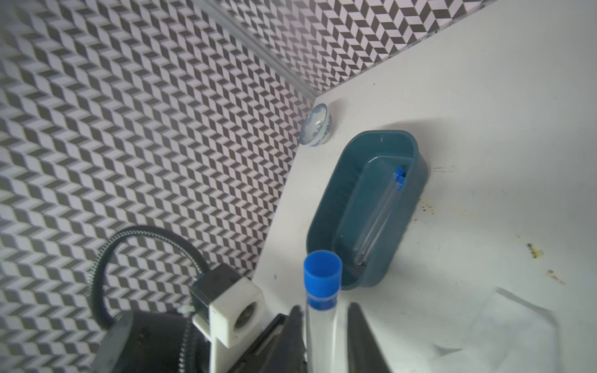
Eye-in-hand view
Q1. Hey, how wide's the blue cap near (324, 288), in centimeters? Tell me briefly.
A1. Best guess: 1.4 cm.

Q2. How far is the dark blue tray near (378, 150) away from the blue cap near (324, 288), in centimeters? Tell me briefly.
A2. 36.7 cm or so.

